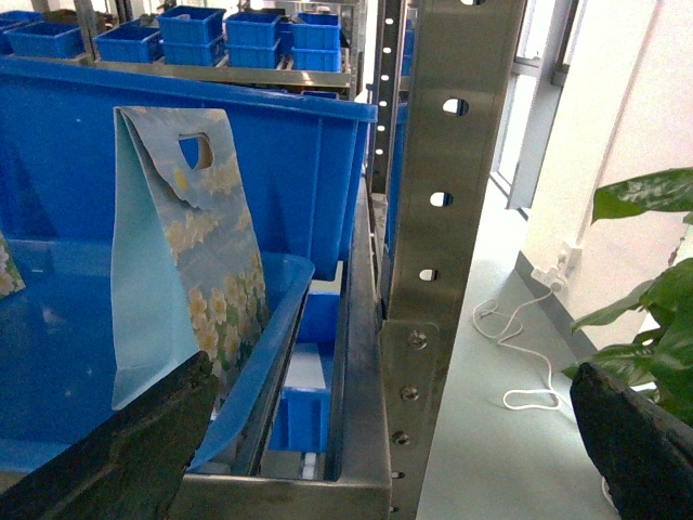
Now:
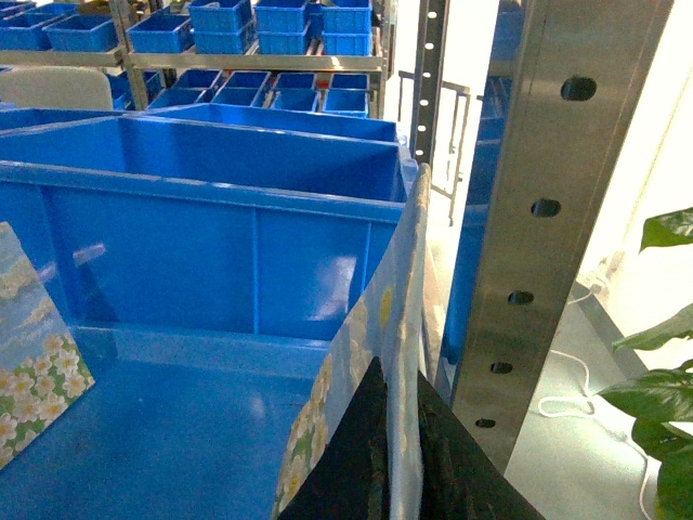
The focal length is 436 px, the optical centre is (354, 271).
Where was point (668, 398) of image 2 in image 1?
[622, 367]
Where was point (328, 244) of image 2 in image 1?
[276, 143]
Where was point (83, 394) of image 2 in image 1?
[11, 295]
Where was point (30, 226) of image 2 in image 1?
out of view
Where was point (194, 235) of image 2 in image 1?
hidden
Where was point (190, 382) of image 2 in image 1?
hidden
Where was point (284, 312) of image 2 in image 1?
hidden
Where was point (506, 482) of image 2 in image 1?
on the gripper
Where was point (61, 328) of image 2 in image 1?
out of view
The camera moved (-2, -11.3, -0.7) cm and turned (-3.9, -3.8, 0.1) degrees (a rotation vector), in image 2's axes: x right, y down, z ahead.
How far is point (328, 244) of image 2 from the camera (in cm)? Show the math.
In image 1: (276, 143)
Lens distortion: small
Without the rotation = (276, 143) rotated by (3.9, 3.8, -0.1) degrees = (304, 112)
Disparity in y = 112 - 244 = -132 px
Pixels from centre = 112 - 271 = -159 px
Depth = (focal length * move down - pixels from centre * move ahead) / disparity = (436 * (-11.3) - (-159) * (-0.7)) / (-132) = (-4926.8 - 111.3) / (-132) = -5038.1 / (-132) = 38.2 cm
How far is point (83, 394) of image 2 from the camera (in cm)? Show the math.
In image 1: (11, 295)
Lens distortion: small
Without the rotation = (11, 295) rotated by (3.9, 3.8, -0.1) degrees = (56, 265)
Disparity in y = 265 - 394 = -129 px
Pixels from centre = 265 - 271 = -6 px
Depth = (focal length * move down - pixels from centre * move ahead) / disparity = (436 * (-11.3) - (-6) * (-0.7)) / (-129) = (-4926.8 - 4.2) / (-129) = -4931 / (-129) = 38.2 cm
